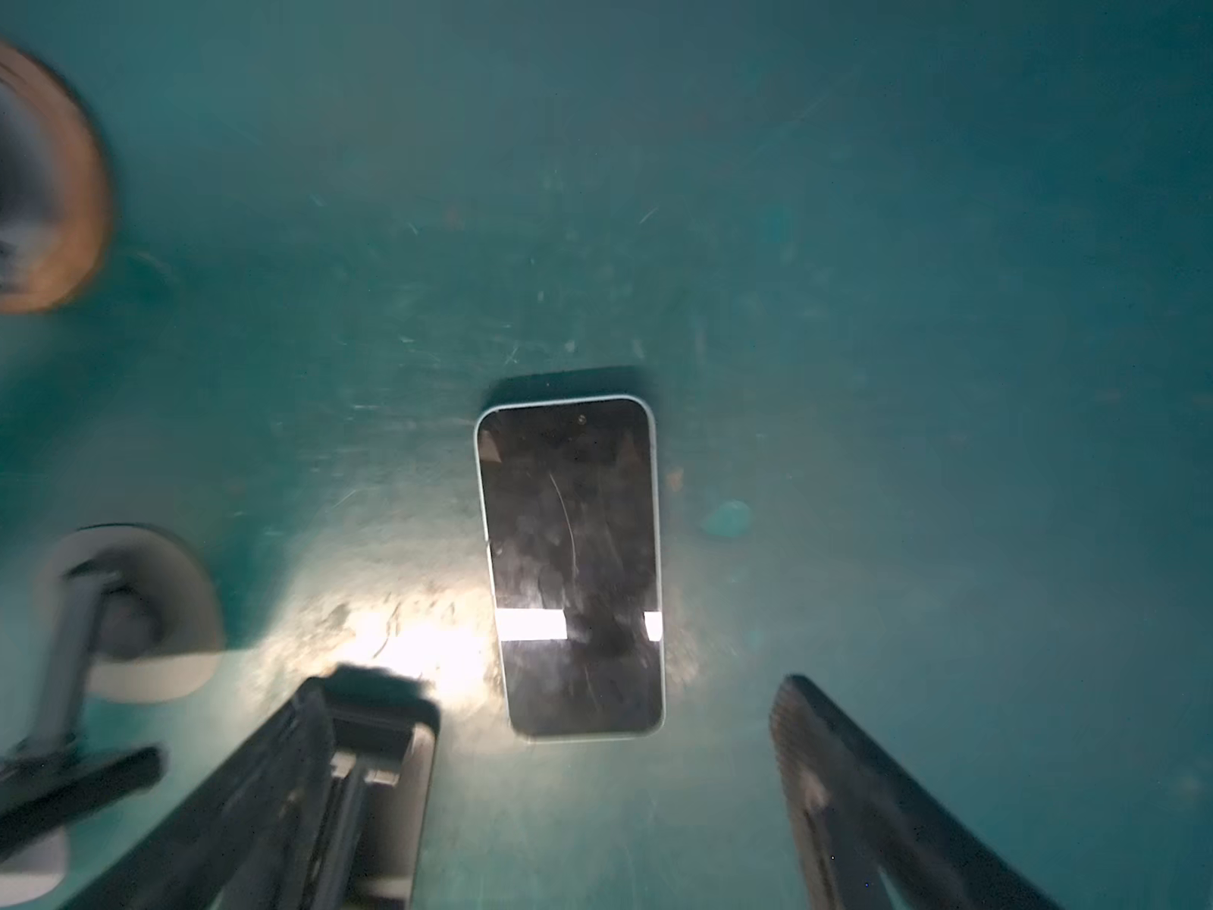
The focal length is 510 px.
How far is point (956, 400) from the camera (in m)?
0.206
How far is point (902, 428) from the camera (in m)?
0.209
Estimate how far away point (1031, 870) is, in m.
0.248
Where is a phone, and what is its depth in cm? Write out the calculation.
Location: (565, 456)
Endpoints: (562, 400), (583, 735)
Span in pixels = sqrt((583 - 562)**2 + (735 - 400)**2) = 336 px
Actual span ~ 14.9 cm
Depth = focal length * actual span / span in pixels = 510 * 14.9 / 336 = 22.6 cm
